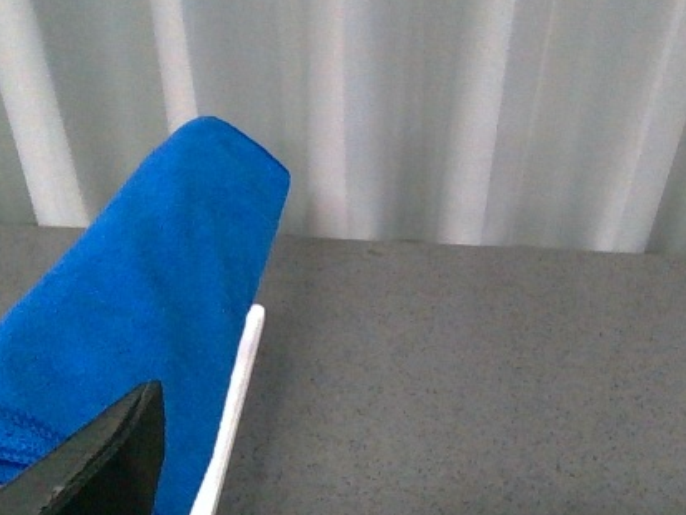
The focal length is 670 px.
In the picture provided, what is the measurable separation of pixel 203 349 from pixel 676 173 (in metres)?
0.520

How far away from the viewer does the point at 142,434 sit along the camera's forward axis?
0.093m

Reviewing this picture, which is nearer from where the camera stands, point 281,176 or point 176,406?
point 176,406

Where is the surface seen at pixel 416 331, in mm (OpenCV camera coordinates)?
(63, 63, 565)

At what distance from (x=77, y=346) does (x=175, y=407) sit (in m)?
0.053

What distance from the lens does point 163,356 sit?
0.331 metres

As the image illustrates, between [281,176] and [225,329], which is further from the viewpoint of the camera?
[281,176]

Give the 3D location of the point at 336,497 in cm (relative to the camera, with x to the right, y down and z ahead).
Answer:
(-0.4, 15.2, 41.6)

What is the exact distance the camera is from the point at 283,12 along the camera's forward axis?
599mm

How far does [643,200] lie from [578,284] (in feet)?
0.359

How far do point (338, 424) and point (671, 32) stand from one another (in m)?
0.437

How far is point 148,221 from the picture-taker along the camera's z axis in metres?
0.391

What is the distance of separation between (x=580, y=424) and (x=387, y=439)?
0.142 m

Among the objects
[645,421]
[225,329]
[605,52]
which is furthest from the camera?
[605,52]

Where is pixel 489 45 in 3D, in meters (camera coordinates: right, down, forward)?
(0.129, -0.186, 0.580)

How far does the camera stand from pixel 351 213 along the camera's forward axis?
67.7 centimetres

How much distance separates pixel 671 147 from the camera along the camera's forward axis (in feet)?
2.031

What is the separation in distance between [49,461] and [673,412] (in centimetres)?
50.2

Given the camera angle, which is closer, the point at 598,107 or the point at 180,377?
the point at 180,377

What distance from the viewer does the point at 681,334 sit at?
22.39 inches

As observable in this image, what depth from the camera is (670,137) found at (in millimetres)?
613

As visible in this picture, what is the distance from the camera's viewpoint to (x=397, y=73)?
0.618 m

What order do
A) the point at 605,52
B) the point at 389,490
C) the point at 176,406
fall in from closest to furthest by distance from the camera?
1. the point at 176,406
2. the point at 389,490
3. the point at 605,52
